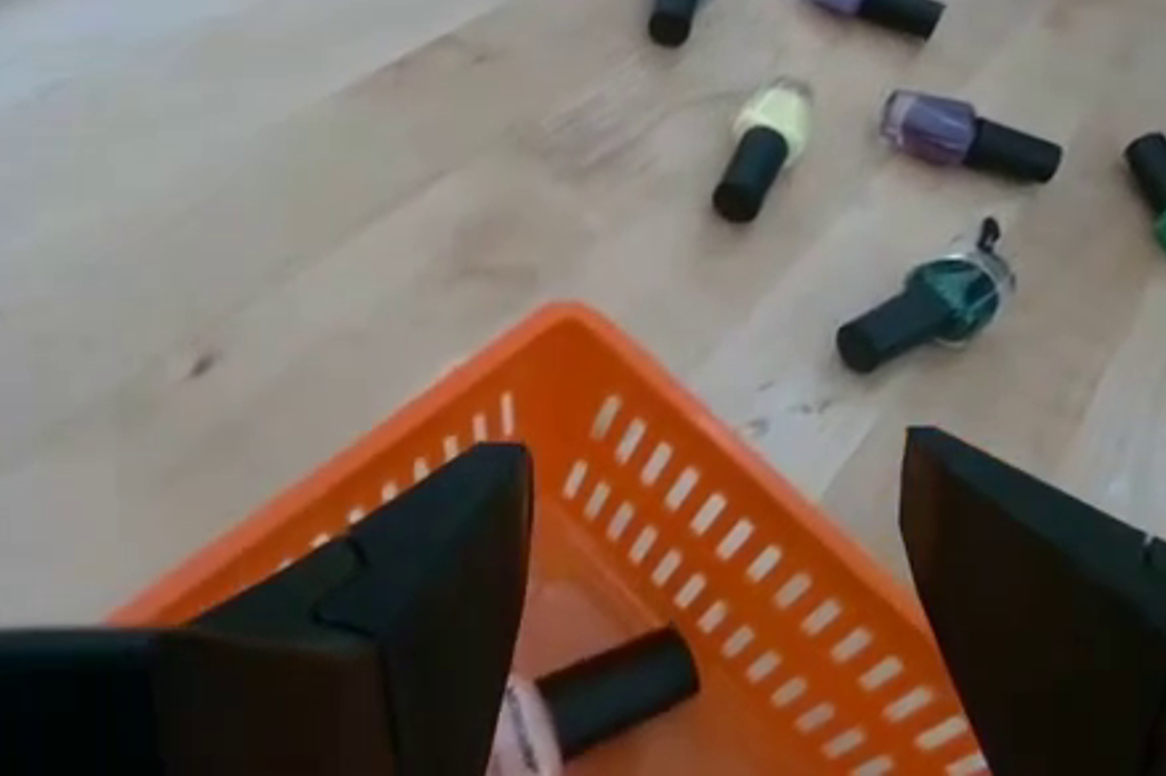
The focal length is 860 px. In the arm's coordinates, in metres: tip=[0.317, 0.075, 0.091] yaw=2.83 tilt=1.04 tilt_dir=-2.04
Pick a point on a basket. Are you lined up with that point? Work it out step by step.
Basket: pixel (683, 540)
Going straight down, the gripper lands at: (582, 655)
Gap right in the picture ≈ 0.017 m
Gap up in the picture ≈ 0.019 m
Picture right, in the arm's axes = (cos(yaw), sin(yaw)) = (cos(2.83), sin(2.83)) = (-0.952, 0.307)
Picture up, in the arm's axes = (-sin(yaw), cos(yaw)) = (-0.307, -0.952)
Move = gap right · picture right + gap up · picture up = 0.017 · (-0.952, 0.307) + 0.019 · (-0.307, -0.952) = (-0.022, -0.013) m
Target = tip + move = (0.317, 0.075) + (-0.022, -0.013) = (0.295, 0.062) m
Distance to move = √((-0.022)² + (-0.013)²) = 0.026 m
Lined up (within 0.02 m)? 0.026 ≥ 0.02, so no
